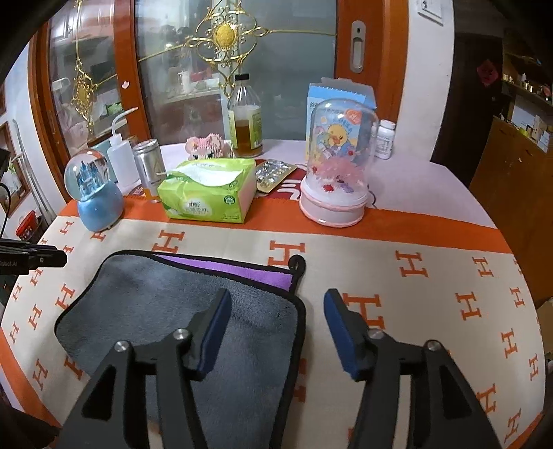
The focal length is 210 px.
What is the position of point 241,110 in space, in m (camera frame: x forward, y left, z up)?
(0.387, 0.076, 0.271)

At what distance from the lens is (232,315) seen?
19.3cm

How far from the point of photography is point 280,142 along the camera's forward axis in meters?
0.538

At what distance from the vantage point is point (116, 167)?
0.370 metres

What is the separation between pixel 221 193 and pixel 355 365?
246 millimetres

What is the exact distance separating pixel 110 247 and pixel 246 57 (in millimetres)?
563

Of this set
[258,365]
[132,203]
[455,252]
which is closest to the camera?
[258,365]

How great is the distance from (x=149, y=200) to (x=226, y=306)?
0.345 metres

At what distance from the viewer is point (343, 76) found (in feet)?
1.378

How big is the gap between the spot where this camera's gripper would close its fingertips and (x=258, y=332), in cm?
7.3

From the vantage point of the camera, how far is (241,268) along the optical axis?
0.239 metres

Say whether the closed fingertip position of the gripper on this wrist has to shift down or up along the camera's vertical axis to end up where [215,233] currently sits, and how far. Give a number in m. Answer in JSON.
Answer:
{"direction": "up", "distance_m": 0.042}

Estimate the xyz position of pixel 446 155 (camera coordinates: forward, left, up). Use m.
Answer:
(0.504, -0.574, 0.277)

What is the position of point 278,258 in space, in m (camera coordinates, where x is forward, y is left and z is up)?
(0.261, -0.002, -0.026)

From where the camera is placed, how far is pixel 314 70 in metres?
0.437

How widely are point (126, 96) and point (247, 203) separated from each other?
2.105ft

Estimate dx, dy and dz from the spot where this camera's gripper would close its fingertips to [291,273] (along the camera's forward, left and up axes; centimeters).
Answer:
(10.8, -1.5, -0.5)

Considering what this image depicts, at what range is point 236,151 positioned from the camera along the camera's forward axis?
441 millimetres

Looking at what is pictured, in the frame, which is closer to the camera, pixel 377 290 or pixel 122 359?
pixel 122 359

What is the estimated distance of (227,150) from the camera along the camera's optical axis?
402 millimetres

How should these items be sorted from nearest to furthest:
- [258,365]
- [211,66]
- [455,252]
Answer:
[258,365]
[455,252]
[211,66]

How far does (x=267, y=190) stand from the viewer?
36.1 centimetres

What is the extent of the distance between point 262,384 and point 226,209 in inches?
8.53

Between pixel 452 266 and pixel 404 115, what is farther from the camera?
pixel 404 115

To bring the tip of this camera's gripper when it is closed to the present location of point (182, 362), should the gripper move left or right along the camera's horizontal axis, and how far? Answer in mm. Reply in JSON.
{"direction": "left", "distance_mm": 36}

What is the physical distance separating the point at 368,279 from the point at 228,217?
0.205 m

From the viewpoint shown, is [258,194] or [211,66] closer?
[258,194]
